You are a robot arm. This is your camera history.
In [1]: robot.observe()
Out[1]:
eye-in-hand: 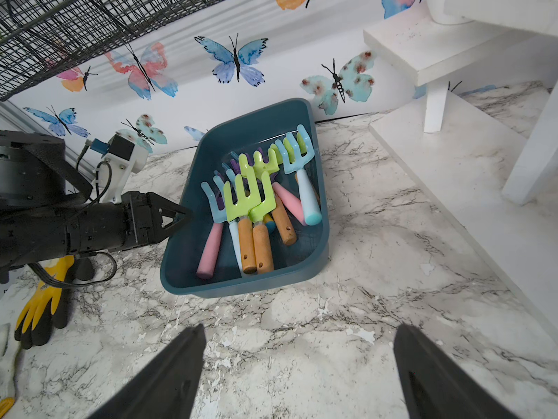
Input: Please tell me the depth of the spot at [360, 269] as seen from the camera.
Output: That's 31.1 cm.
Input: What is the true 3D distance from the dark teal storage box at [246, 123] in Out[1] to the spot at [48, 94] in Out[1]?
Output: It comes to 50.2 cm.
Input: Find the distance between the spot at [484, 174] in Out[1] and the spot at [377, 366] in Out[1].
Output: About 27.2 cm, straight-line.
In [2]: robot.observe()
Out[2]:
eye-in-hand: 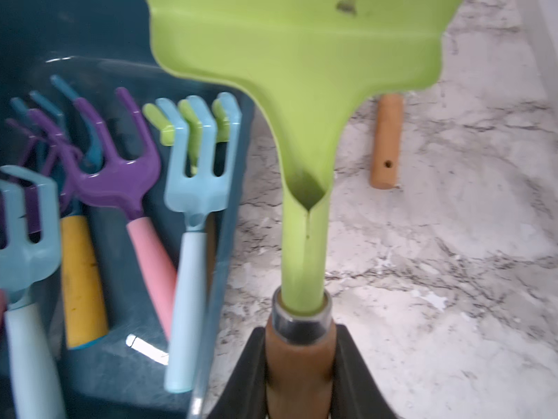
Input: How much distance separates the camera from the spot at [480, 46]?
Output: It's about 22.4 cm away.
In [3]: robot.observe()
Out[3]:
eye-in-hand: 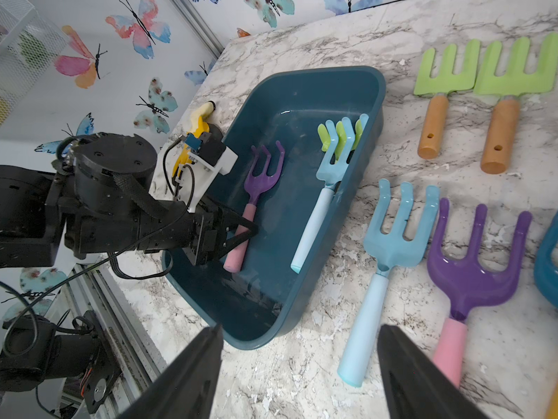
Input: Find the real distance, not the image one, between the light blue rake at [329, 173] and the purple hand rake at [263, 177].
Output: They're about 12.9 cm apart.
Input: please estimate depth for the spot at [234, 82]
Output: 61.3 cm, roughly.
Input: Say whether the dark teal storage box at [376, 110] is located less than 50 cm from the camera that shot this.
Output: yes
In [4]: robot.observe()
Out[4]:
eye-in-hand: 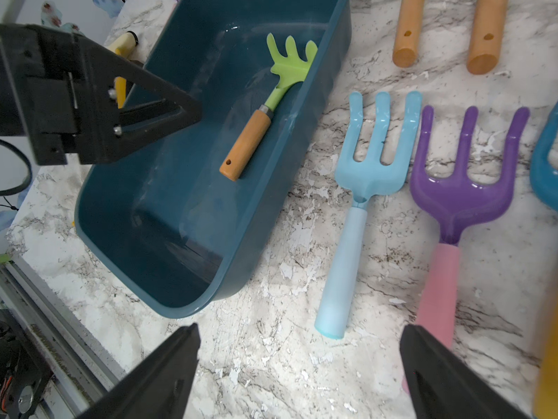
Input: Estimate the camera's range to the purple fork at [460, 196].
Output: About 17.7 cm.
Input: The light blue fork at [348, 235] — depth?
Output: That's 19.8 cm.
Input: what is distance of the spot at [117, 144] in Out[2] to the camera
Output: Estimated at 23.4 cm.
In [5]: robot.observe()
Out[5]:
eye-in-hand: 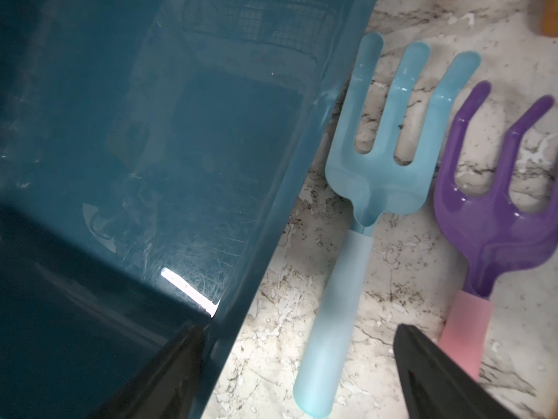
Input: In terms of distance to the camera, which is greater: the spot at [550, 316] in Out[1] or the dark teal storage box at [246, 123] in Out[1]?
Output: The dark teal storage box at [246, 123] in Out[1].
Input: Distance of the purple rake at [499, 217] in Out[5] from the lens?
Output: The depth is 13.0 cm.
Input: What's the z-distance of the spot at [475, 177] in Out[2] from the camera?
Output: I'd say 21.3 cm.
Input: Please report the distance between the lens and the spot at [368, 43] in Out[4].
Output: Somewhere near 26.0 cm.
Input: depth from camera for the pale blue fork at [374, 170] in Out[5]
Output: I'd say 14.4 cm.
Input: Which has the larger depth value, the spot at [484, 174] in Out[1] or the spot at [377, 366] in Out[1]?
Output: The spot at [484, 174] in Out[1] is more distant.
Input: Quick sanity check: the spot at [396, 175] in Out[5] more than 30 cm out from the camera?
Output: no
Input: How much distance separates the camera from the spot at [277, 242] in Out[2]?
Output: Somewhere near 22.1 cm.
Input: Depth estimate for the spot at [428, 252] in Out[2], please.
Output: Approximately 21.1 cm.
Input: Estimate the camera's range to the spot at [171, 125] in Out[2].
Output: 21.6 cm, roughly.
